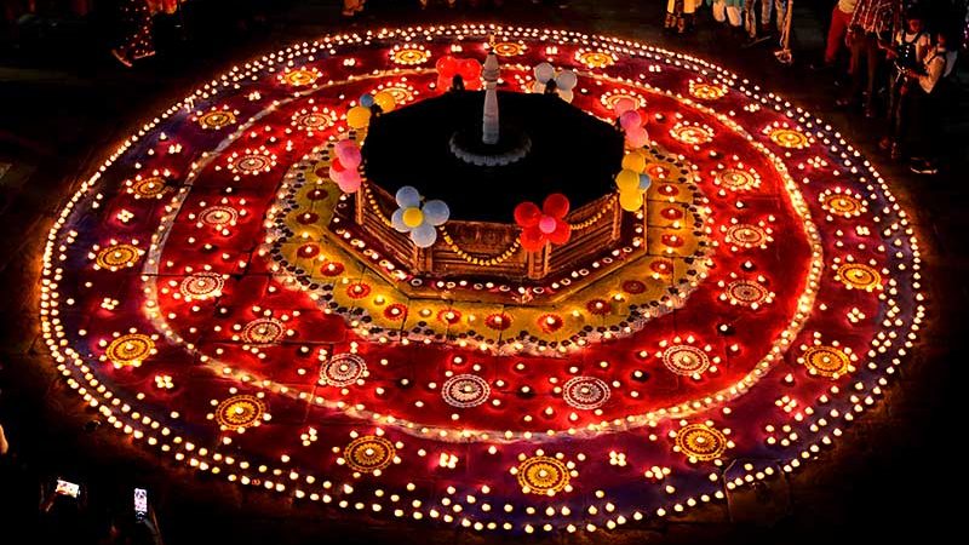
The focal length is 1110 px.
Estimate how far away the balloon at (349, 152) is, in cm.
1182.8
